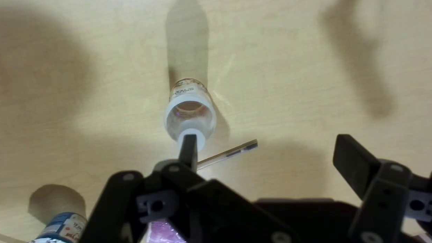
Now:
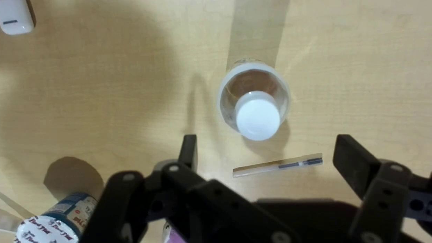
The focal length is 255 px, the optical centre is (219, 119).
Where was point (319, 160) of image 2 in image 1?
[255, 145]
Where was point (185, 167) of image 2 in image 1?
on the gripper
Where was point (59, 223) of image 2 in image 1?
[54, 241]
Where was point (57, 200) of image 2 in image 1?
[44, 224]
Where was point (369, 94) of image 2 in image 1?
[281, 89]
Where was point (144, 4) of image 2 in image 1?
[90, 47]
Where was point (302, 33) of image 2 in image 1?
[223, 53]
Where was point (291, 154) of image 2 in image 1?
[234, 145]
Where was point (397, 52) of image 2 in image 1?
[294, 57]
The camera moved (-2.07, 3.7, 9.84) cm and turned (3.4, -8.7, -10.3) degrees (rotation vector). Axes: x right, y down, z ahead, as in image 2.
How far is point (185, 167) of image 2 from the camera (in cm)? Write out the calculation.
Match in image 1: it moves with the camera, so can't triangulate
Estimated depth ≈ 11.6 cm
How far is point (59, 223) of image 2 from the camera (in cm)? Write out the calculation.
Match in image 1: (54, 241)
Lens distortion: small
Without the rotation = (54, 241) rotated by (-3.4, 8.7, 10.3) degrees = (82, 222)
Disparity in x = 82 − 59 = 23 px
Pixels from centre = 82 − 219 = -137 px
Depth = (focal length × move right − pixels from centre × move ahead) ÷ disparity = (255 × (-2.07) − (-137) × 9.84) ÷ 23 = (-527.85 − (-1348.08)) ÷ 23 = 820.23 ÷ 23 = 35.7 cm
